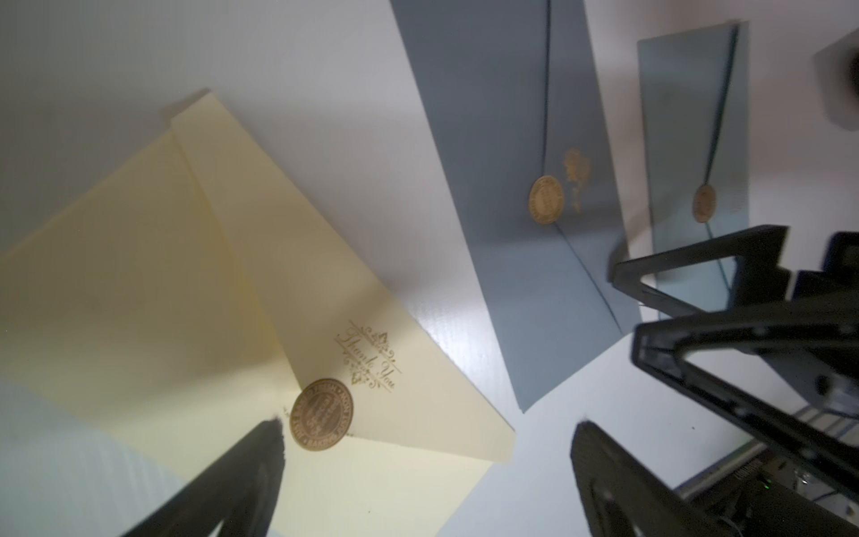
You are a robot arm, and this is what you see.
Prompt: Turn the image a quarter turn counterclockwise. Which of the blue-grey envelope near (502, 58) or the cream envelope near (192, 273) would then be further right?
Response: The cream envelope

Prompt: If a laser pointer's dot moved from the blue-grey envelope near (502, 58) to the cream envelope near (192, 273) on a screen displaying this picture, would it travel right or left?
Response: Left

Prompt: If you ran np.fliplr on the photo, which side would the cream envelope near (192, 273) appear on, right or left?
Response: Right

